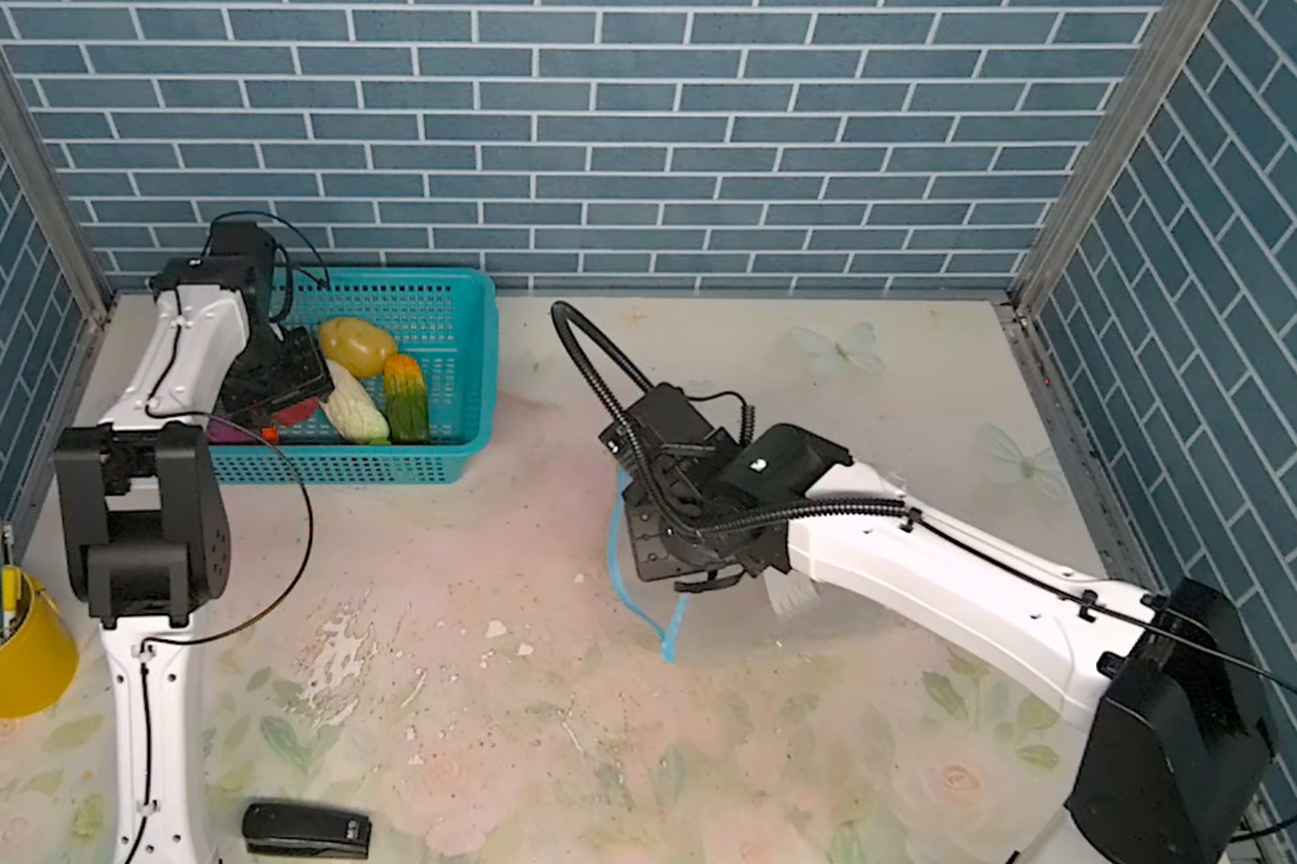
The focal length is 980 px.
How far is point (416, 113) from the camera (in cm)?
106.6
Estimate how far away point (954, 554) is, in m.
0.522
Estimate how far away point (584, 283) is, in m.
1.264
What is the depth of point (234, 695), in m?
0.906
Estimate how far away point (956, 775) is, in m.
0.867
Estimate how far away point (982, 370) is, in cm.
117.7
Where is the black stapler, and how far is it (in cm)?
(273, 828), 79.9 cm
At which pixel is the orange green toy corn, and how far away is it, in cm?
(405, 390), 108.3 cm
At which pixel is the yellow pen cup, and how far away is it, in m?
(33, 670), 0.824 m
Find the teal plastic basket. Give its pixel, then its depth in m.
(448, 319), 1.144 m
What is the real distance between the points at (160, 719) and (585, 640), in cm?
42.2
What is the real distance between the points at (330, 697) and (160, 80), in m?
0.658
